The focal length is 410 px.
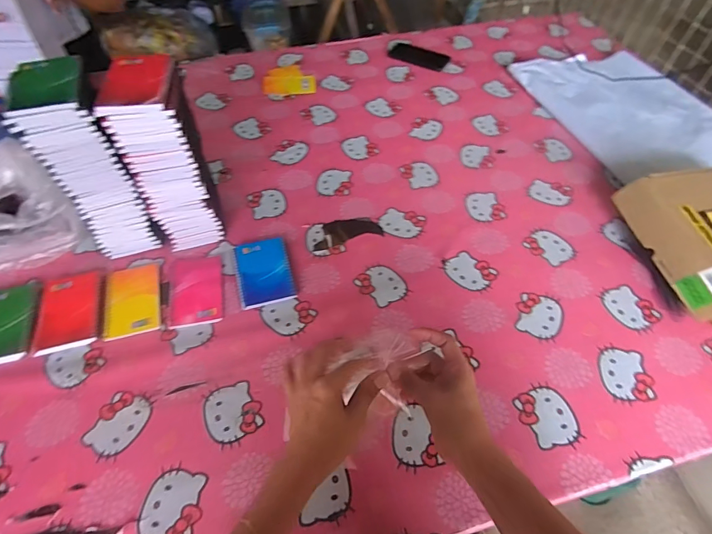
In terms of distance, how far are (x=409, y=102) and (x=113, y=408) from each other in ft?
2.967

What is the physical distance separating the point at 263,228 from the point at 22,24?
666 millimetres

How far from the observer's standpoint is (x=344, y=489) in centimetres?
51.6

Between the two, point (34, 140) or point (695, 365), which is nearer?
point (34, 140)

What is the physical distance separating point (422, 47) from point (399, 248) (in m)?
0.773

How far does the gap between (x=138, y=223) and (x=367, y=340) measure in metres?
0.438

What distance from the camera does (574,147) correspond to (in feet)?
3.041

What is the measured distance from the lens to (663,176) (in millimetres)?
744

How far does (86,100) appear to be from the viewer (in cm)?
56.4

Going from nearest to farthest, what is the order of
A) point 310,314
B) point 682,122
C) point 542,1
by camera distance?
point 310,314 → point 682,122 → point 542,1

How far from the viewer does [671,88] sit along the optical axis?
1051 mm

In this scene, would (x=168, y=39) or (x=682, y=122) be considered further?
(x=168, y=39)

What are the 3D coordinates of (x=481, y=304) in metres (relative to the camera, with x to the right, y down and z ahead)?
(0.207, 0.061, 0.683)

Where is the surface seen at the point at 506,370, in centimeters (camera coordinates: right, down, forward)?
(22.5, 15.4, 61.5)

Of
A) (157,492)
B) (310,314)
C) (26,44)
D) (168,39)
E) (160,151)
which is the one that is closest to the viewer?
(157,492)

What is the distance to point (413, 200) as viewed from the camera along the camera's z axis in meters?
0.829

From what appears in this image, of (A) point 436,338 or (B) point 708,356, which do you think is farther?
(B) point 708,356

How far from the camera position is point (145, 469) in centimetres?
52.9

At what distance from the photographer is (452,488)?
51.7cm

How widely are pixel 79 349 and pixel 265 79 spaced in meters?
0.820

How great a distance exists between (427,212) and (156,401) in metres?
0.562

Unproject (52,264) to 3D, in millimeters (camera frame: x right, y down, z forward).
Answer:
(-536, -4, 728)

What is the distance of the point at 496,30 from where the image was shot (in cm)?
129.4
